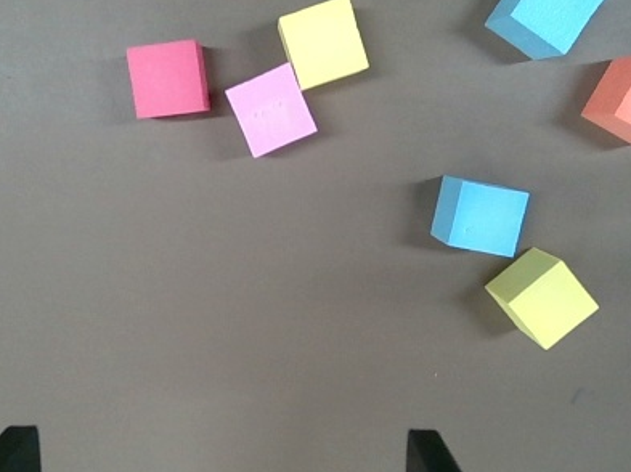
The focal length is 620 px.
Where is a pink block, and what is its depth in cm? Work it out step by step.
Pixel: (268, 103)
Opposite edges: (257, 77), (286, 144)
Apparent size = √((286 − 257)² + (144 − 77)²) = 73 px
True size ≈ 6.1 cm
Distance = focal length × true size / apparent size = 620 × 6.1 / 73 = 51.8 cm
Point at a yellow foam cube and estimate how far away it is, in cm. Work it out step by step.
Pixel: (537, 288)
Opposite edges: (513, 320), (570, 273)
Apparent size = √((570 − 513)² + (320 − 273)²) = 74 px
True size ≈ 6.6 cm
Distance = focal length × true size / apparent size = 620 × 6.6 / 74 = 55.3 cm
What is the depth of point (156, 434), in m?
0.65
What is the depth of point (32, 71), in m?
0.58
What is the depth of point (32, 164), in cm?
59.9
